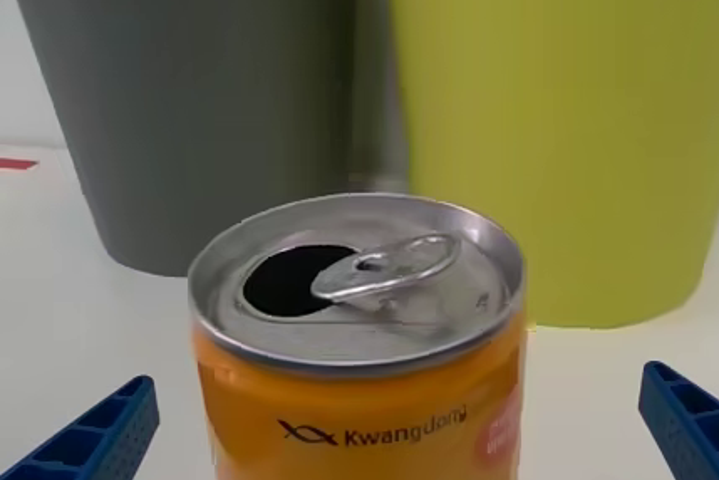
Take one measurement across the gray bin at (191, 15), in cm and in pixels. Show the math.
True size ≈ 16.3 cm
Edges: (31, 35), (352, 35)
Size in the image = 352 − 31 = 321 px
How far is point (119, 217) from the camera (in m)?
0.356
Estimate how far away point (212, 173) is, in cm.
33.8
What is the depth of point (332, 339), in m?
0.086
